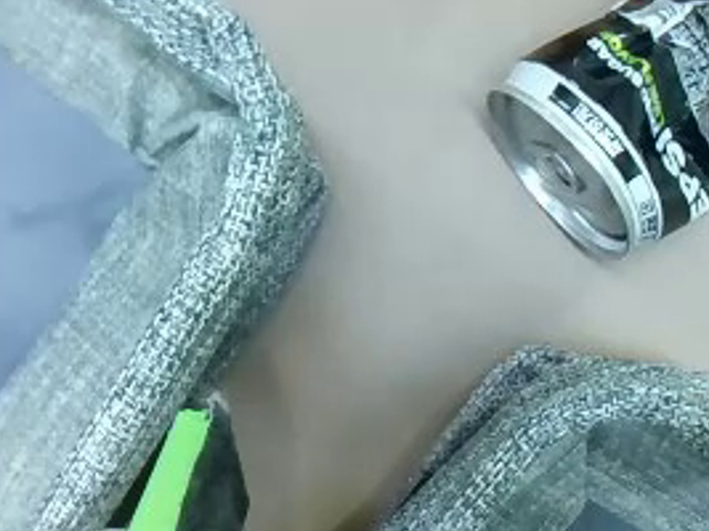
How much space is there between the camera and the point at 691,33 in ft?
0.724

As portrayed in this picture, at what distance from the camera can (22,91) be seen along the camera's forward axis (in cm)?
25.6

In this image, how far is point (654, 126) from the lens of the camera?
0.215 m

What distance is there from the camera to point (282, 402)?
10.21 inches

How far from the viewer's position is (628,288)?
0.262 meters

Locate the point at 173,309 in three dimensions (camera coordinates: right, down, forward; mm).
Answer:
(-31, 8, 161)

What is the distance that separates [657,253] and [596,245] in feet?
0.067

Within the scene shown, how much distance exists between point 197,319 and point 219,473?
0.034m

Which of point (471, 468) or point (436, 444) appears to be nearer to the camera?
point (471, 468)

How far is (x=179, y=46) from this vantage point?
0.543 feet

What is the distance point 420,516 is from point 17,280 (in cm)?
13.7

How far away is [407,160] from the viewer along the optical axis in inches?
10.37

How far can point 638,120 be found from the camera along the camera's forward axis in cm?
21.3

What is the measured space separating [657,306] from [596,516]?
62mm

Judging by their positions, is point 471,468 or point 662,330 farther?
point 662,330

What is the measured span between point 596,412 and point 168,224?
12.4 centimetres

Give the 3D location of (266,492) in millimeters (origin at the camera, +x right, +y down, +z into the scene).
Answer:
(-25, 62, 259)

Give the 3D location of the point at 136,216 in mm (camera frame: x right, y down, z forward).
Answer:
(-59, -12, 253)

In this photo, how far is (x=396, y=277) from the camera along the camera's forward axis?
26.1cm

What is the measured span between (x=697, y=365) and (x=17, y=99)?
0.678 ft
